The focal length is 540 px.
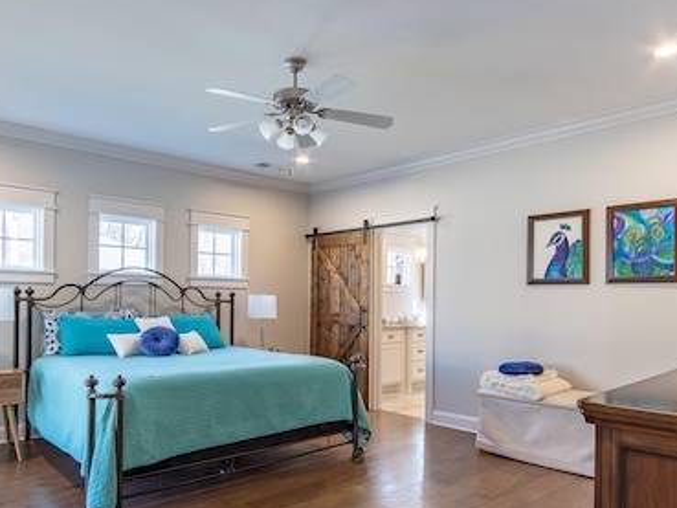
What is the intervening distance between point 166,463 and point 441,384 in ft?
10.4

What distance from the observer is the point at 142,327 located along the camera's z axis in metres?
4.94

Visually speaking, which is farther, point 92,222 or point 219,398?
point 92,222

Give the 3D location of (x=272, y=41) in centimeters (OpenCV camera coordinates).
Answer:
(-40, -125, 329)

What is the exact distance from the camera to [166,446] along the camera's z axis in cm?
321

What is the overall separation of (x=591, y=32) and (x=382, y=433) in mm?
3715

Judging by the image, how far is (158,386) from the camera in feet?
10.6

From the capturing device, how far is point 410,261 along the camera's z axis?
8.46 m

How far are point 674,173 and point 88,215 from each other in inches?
201

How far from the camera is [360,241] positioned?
652 cm

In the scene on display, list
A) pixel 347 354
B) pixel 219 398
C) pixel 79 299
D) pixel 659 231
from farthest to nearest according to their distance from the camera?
pixel 347 354 > pixel 79 299 > pixel 659 231 > pixel 219 398

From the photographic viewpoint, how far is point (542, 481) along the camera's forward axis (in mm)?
3888

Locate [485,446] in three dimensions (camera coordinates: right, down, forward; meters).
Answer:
(1.24, 1.65, 4.56)

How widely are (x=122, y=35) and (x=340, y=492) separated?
10.4 feet

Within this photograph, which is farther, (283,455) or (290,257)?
(290,257)

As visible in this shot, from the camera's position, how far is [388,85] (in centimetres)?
398

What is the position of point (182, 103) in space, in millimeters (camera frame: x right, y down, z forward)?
(-1243, -1175, 4291)

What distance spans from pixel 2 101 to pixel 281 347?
400 centimetres

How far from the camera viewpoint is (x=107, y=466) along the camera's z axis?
290 centimetres

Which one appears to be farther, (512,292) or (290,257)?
(290,257)

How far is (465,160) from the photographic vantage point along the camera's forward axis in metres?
5.62

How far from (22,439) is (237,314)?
2.59 m

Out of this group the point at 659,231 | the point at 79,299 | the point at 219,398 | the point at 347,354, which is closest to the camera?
the point at 219,398
